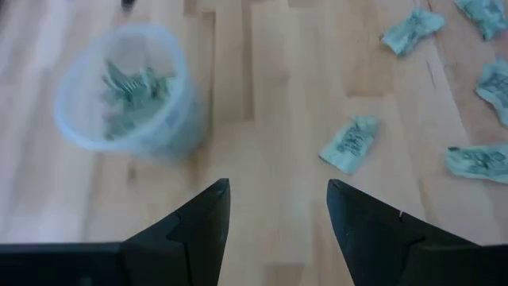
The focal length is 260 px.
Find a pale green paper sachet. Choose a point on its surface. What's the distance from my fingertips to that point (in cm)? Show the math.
Where the fingertips would meet: at (280, 190), depth ≈ 11.0 cm
Pale green paper sachet: at (479, 162), depth ≈ 19.6 cm
Forward = object depth − fingertip depth = 19.6 − 11.0 = 8.6 cm
Right of the fingertips ≈ 16.1 cm
Down from the fingertips ≈ -0.6 cm
Straight-line distance = √(forward² + right² + down²) = √(8.6² + 16.1² + (-0.6)²) = 18.3 cm
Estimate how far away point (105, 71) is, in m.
0.220
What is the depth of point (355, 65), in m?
0.250
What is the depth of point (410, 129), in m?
0.219
